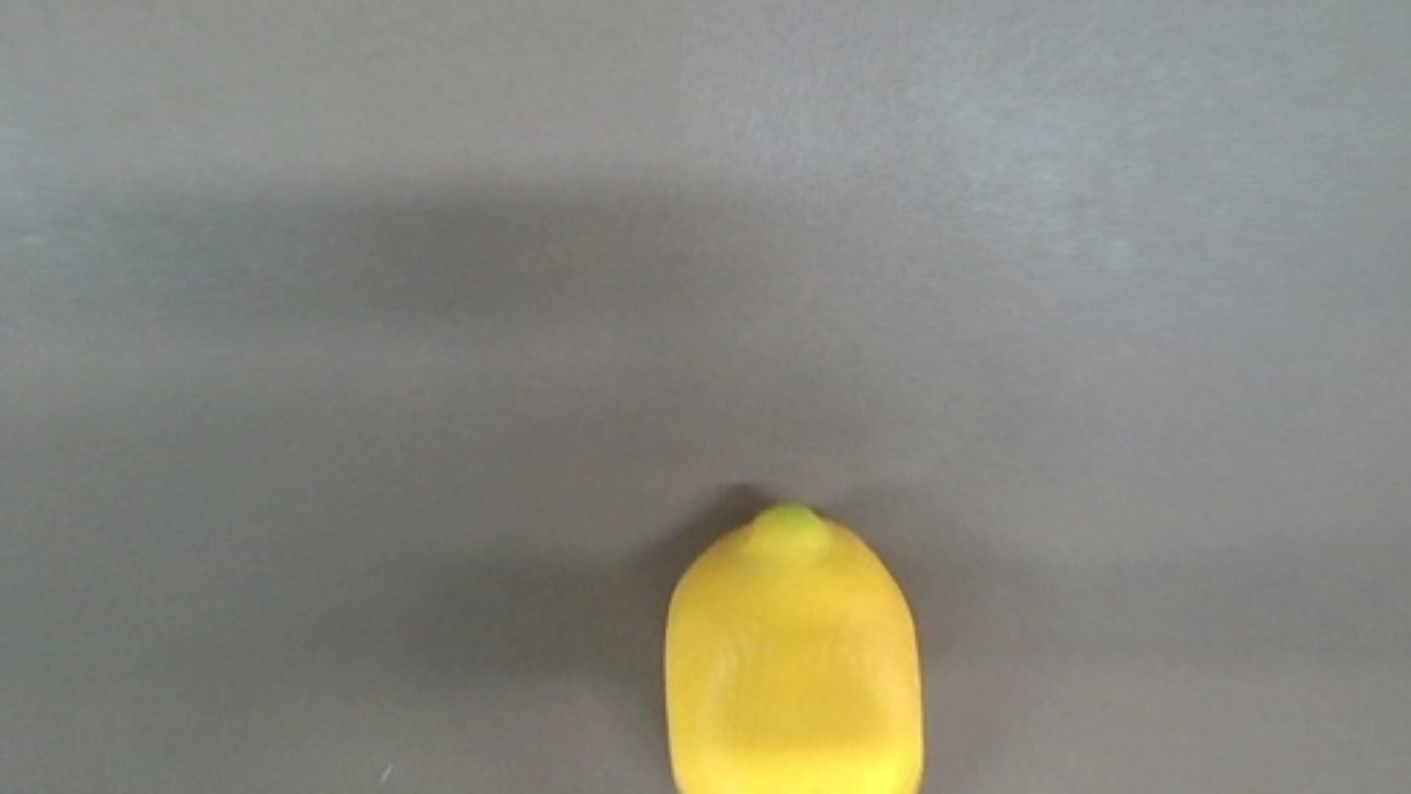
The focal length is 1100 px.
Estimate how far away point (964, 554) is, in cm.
28.0
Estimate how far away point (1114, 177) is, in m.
0.258
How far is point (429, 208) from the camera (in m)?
0.258
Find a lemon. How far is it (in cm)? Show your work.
Location: (791, 662)
Edge pixels: (667, 696), (919, 696)
Size in pixels = 919 - 667 = 252 px
Actual size ≈ 5.5 cm
Depth = focal length × actual size / size in pixels = 1100 × 5.5 / 252 = 24.0 cm
